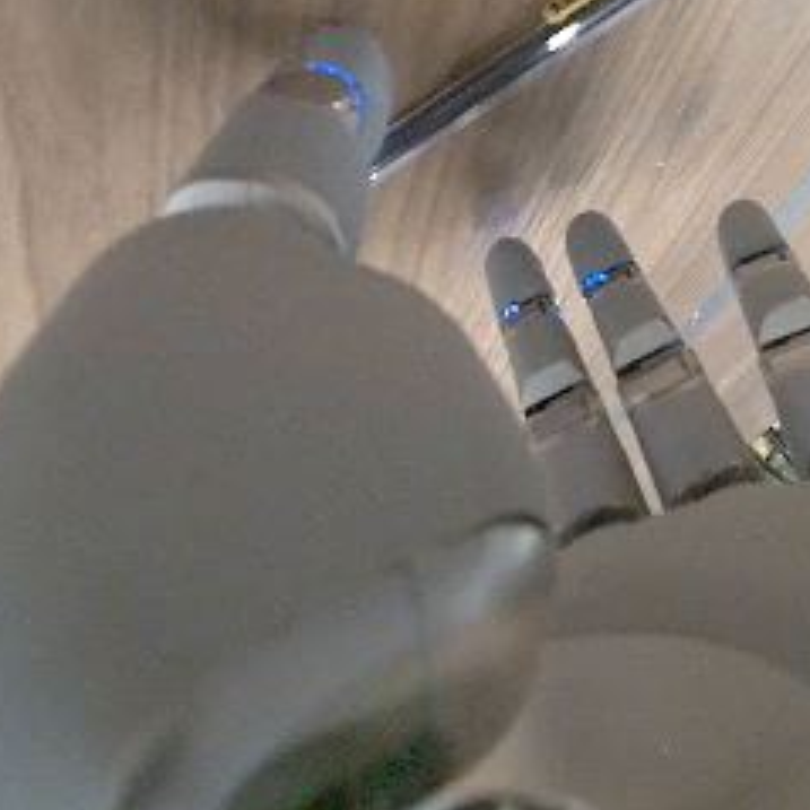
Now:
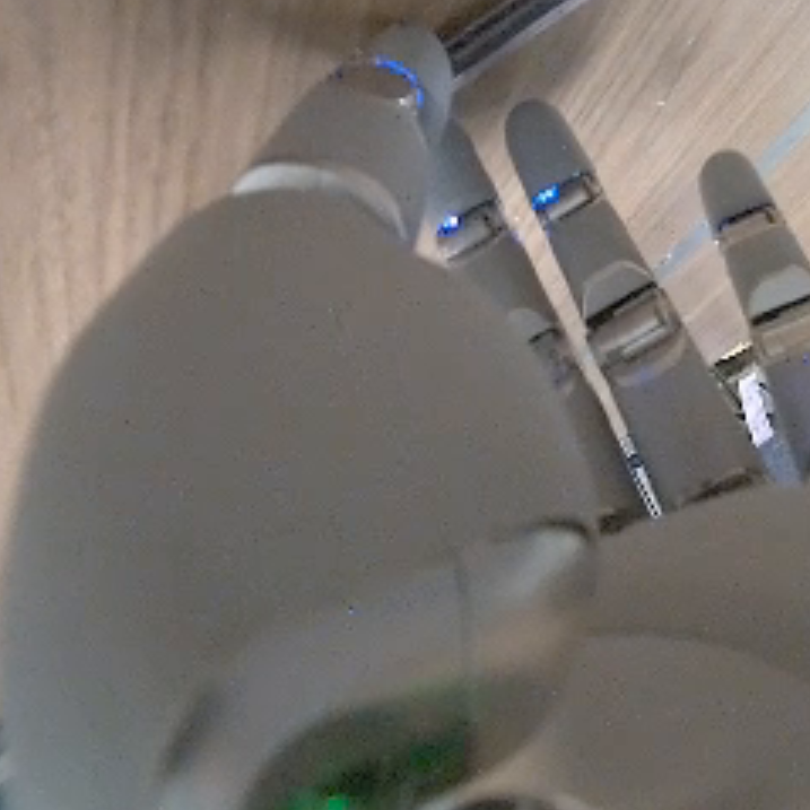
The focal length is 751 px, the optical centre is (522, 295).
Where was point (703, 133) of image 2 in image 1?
[711, 191]
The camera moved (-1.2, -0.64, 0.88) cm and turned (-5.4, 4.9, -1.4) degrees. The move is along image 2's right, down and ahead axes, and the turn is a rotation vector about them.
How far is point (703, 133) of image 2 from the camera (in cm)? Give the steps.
In image 1: (711, 191)
Lens distortion: small, but non-square pixels can throw off triangulation
Depth by eye ≈ 20.3 cm
